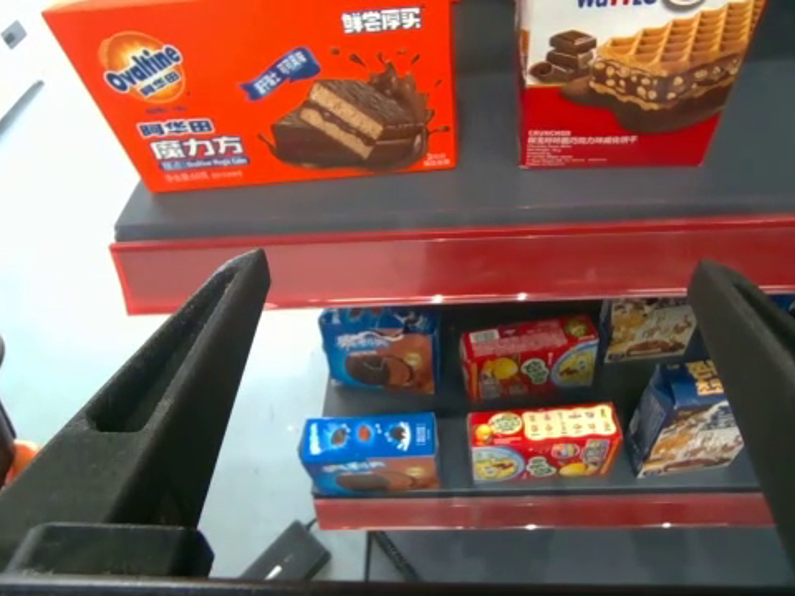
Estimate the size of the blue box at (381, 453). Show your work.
Real size ≈ 12.8 cm
Edge pixels: (300, 458), (436, 451)
Size in pixels = √((436 - 300)² + (458 - 451)²) = 136 px
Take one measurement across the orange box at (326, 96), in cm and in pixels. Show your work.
Real size ≈ 16.2 cm
Edge pixels: (93, 96), (452, 96)
Size in pixels = 452 - 93 = 359 px
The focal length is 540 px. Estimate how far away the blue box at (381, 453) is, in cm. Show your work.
Depth = focal length × real size / size in pixels = 540 × 12.8 / 136 = 50.8 cm
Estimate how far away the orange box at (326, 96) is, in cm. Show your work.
Depth = focal length × real size / size in pixels = 540 × 16.2 / 359 = 24.4 cm
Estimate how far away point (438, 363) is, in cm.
61.9
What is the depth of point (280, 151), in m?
0.269
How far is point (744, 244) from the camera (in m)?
0.264
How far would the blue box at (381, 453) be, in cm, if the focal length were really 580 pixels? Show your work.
Depth = focal length × real size / size in pixels = 580 × 12.8 / 136 = 54.6 cm
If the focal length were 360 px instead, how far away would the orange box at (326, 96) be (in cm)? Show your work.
Depth = focal length × real size / size in pixels = 360 × 16.2 / 359 = 16.2 cm
